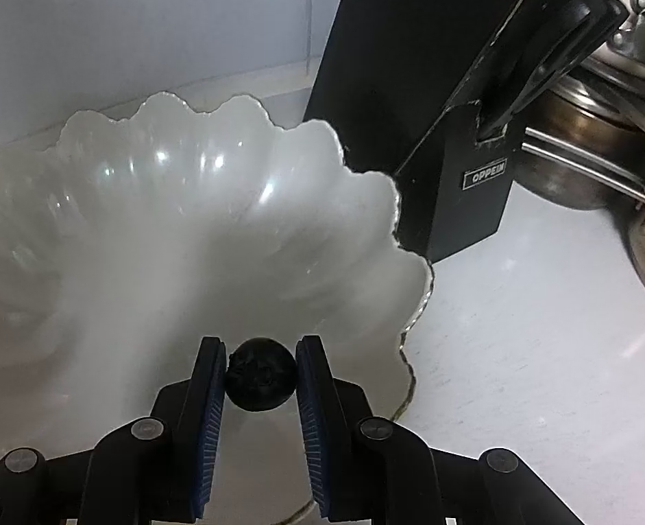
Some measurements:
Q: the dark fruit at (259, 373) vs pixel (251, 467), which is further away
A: Pixel (251, 467).
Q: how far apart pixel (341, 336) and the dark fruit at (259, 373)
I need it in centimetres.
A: 11.3 centimetres.
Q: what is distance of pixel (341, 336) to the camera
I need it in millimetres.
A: 222 millimetres.
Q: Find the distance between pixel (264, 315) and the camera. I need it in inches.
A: 9.7 inches.
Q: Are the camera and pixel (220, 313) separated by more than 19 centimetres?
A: Yes.
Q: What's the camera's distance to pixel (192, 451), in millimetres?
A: 72 millimetres.
